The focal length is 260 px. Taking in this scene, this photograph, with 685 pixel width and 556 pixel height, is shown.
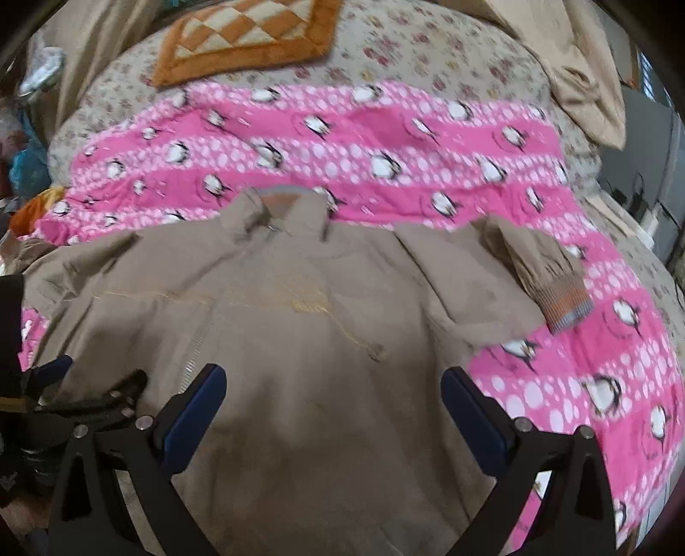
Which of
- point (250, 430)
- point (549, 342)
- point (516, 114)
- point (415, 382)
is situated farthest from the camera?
point (516, 114)

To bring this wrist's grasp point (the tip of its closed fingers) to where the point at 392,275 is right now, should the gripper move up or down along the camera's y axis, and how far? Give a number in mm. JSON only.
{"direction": "up", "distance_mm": 52}

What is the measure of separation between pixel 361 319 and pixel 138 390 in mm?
182

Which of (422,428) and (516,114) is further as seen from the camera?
(516,114)

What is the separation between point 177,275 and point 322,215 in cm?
18.4

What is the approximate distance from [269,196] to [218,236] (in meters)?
0.10

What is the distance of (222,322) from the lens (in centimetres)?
19.7

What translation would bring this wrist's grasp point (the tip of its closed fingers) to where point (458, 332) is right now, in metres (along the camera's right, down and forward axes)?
(0.074, -0.012, 0.013)

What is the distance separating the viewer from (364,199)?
382 millimetres

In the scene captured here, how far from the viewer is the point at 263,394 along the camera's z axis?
0.15 m

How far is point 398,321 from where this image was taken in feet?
0.69

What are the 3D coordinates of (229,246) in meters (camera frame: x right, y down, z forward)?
(-0.120, -0.053, 0.290)

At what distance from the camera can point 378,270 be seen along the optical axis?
260 mm

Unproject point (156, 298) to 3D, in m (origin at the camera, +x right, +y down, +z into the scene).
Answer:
(-0.164, 0.007, 0.208)

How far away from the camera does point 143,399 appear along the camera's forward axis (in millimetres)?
140

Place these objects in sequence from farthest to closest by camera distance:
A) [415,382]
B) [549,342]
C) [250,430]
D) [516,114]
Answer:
[516,114]
[549,342]
[415,382]
[250,430]

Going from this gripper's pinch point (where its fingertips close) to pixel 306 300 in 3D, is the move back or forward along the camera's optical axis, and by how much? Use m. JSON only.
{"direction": "forward", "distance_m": 0.088}

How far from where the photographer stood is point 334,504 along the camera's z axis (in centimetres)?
10.3

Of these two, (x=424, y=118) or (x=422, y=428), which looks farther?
(x=424, y=118)

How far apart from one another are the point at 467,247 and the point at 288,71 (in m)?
0.43

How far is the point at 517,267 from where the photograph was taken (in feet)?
0.79

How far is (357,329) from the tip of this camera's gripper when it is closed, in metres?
0.07

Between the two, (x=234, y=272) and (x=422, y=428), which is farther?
(x=234, y=272)

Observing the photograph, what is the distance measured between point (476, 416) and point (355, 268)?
7.96 inches

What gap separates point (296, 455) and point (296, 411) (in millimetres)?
29

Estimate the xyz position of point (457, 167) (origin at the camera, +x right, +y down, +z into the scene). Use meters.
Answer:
(0.197, -0.197, 0.347)

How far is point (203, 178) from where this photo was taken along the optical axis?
38.1cm
